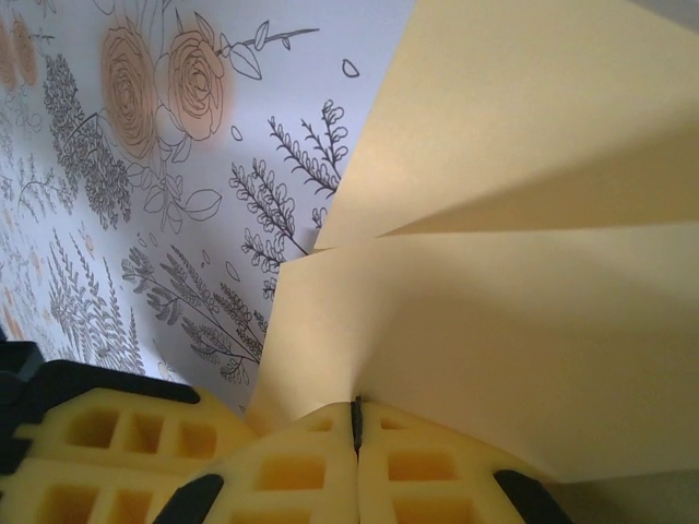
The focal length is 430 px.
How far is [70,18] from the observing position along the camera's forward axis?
5.85 inches

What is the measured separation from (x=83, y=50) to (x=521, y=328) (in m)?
0.168

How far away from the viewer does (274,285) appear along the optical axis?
105 mm

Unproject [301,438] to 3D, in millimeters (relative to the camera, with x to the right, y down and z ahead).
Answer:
(-9, 31, 74)

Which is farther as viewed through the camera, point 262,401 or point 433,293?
point 262,401

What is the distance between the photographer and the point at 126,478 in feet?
0.304

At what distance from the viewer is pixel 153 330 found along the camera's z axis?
168 mm

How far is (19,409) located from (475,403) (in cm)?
10.0

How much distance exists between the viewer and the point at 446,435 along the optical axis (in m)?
0.075

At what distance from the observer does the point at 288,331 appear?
102 millimetres

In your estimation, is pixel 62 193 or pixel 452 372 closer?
pixel 452 372

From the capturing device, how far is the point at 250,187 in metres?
0.102

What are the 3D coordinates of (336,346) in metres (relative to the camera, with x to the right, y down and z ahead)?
(-0.003, 0.018, 0.092)

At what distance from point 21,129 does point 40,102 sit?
49mm

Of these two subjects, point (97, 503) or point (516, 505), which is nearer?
point (516, 505)

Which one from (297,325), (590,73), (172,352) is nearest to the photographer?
(590,73)

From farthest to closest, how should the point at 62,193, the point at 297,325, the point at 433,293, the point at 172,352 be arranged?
1. the point at 62,193
2. the point at 172,352
3. the point at 297,325
4. the point at 433,293

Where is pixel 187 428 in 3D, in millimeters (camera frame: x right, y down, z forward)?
(-44, 44, 111)

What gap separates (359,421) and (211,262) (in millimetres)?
67

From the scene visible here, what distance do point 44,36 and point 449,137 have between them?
0.189 m

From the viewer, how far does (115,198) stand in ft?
0.527

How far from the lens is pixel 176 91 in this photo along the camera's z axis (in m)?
0.114

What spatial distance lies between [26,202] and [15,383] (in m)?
0.214
